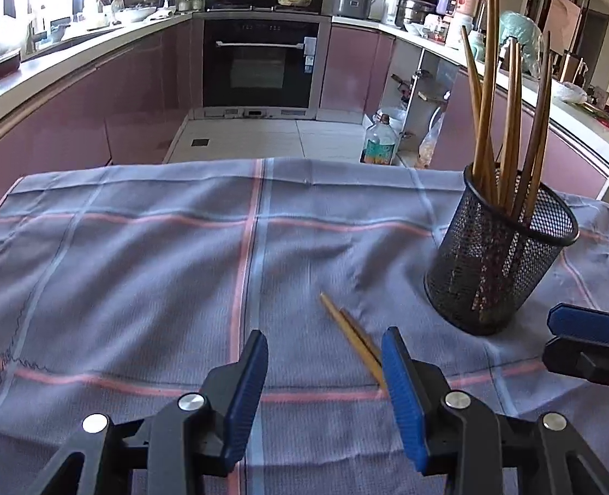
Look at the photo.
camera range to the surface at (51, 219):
25.0 centimeters
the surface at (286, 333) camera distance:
20.8 centimeters
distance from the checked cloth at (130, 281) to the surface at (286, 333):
11.9 centimeters
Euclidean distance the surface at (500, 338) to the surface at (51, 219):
40.1 centimeters
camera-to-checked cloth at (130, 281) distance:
21.9 centimeters
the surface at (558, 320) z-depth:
14.3 centimeters
